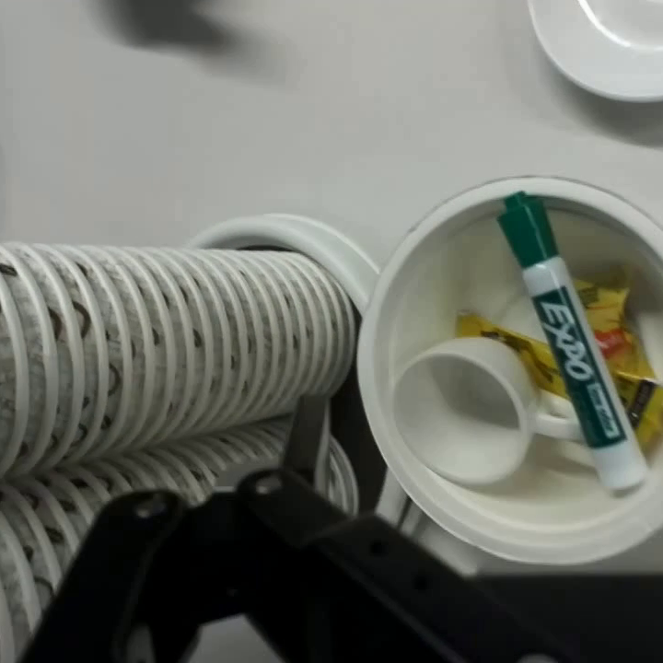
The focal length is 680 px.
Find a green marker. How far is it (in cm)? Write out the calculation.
Pixel: (621, 466)
Endpoints: (513, 195), (629, 487)
Size in pixels = sqrt((629 - 513)**2 + (487 - 195)**2) = 314 px
Real size ~ 11.9 cm
Depth = focal length * real size / size in pixels = 680 * 11.9 / 314 = 25.8 cm
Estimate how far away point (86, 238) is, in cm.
53.6
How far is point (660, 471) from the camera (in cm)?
24.6
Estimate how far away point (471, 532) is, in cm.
28.7
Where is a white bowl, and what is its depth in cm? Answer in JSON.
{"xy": [547, 518], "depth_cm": 27.7}
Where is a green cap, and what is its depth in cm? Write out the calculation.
Pixel: (523, 222)
Endpoints: (512, 194), (540, 261)
Size in pixels = sqrt((540 - 512)**2 + (261 - 194)**2) = 73 px
Real size ~ 2.9 cm
Depth = focal length * real size / size in pixels = 680 * 2.9 / 73 = 27.0 cm
